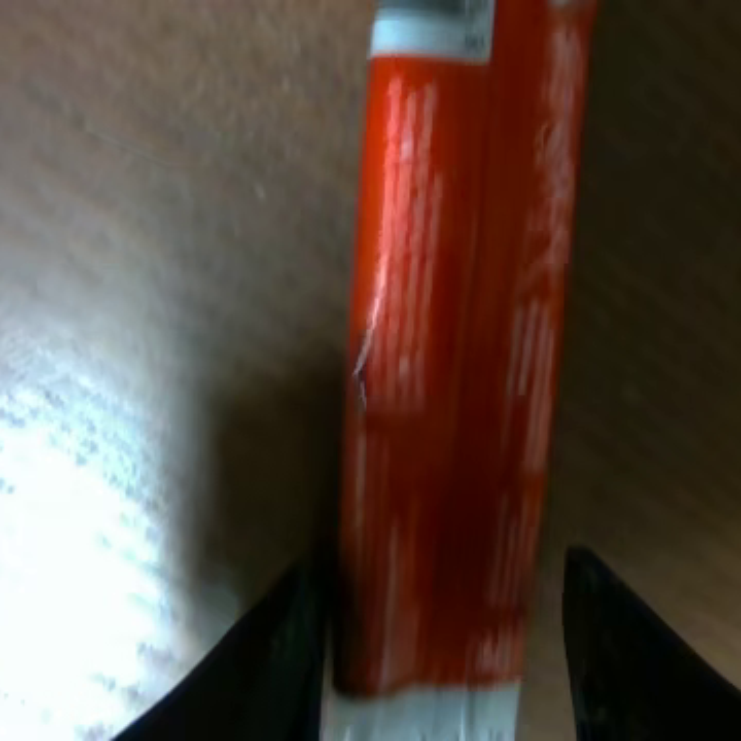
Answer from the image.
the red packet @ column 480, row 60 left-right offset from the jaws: right by 0.006 m
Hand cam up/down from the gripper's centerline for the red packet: up
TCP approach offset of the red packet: 0.009 m
